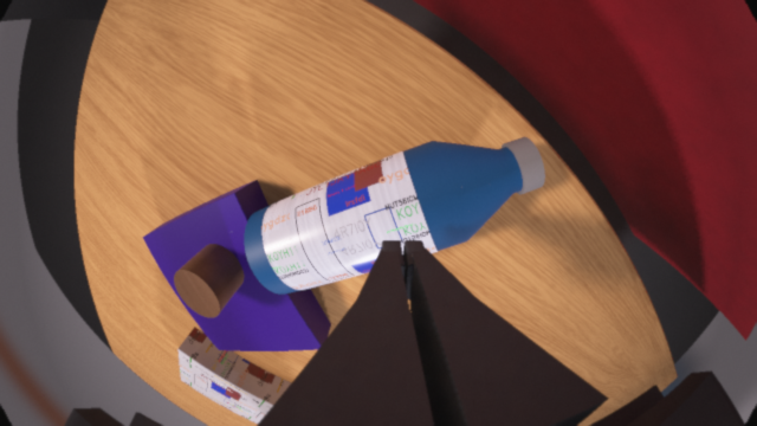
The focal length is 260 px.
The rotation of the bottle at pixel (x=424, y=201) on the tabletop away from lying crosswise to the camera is 22°.
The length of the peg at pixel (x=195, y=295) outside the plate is 0.036 m.
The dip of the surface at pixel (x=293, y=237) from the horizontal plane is 28°.
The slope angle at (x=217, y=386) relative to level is 0°.
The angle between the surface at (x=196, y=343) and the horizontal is 90°.
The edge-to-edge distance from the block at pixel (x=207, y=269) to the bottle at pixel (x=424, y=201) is 0.006 m.
